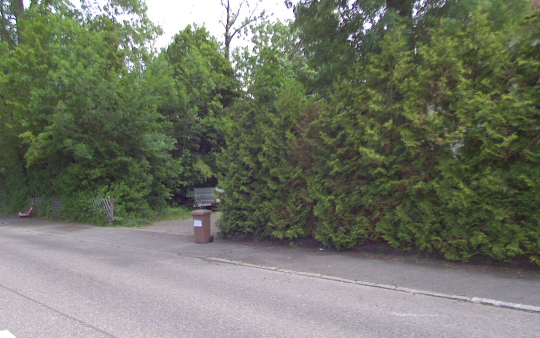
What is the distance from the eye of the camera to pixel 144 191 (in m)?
17.8

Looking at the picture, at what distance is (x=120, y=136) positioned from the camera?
17.8 m

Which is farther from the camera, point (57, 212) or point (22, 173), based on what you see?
point (22, 173)

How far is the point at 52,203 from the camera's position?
18.9 m

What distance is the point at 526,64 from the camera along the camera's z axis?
26.2ft

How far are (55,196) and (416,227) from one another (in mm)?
16643

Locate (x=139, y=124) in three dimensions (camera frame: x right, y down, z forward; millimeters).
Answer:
(-5851, -1939, 17665)

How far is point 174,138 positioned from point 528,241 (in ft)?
58.9

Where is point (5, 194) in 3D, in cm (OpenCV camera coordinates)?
(-1598, 148, 2285)

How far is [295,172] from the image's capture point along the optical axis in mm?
10254

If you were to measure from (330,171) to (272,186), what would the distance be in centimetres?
166

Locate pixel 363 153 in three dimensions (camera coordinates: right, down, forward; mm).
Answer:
(2033, -338, 9313)

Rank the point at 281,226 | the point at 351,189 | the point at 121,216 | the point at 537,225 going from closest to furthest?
the point at 537,225 < the point at 351,189 < the point at 281,226 < the point at 121,216

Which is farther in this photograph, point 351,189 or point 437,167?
point 351,189

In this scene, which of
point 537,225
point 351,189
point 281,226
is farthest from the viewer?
point 281,226

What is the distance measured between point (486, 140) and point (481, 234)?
1.72m

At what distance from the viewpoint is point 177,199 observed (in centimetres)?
2478

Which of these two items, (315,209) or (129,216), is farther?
(129,216)

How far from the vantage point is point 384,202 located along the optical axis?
9.06 metres

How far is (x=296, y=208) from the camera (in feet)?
34.0

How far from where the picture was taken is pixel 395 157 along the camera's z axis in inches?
351

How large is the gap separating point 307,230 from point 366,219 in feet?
5.12

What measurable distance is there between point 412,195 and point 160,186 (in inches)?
624
